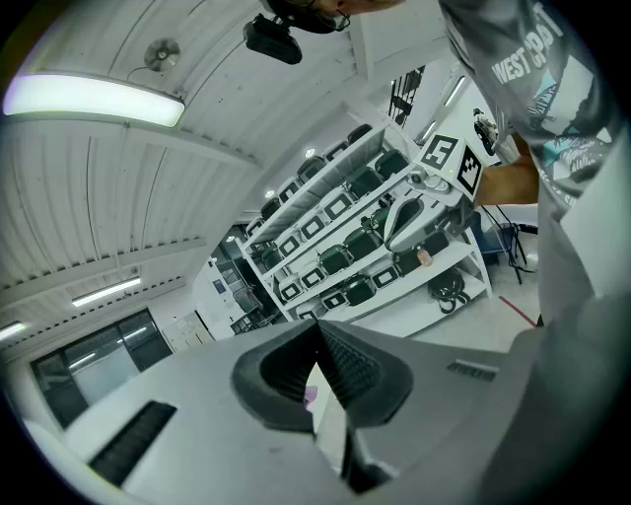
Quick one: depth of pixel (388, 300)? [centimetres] That's 120.5 centimetres.
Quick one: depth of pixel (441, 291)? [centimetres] That's 117.4 centimetres.
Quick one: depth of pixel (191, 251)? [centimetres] That's 246.2 centimetres.
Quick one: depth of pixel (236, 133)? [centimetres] That's 133.7 centimetres.
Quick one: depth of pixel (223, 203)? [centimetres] That's 221.2 centimetres.
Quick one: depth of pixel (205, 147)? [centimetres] That's 104.9 centimetres.
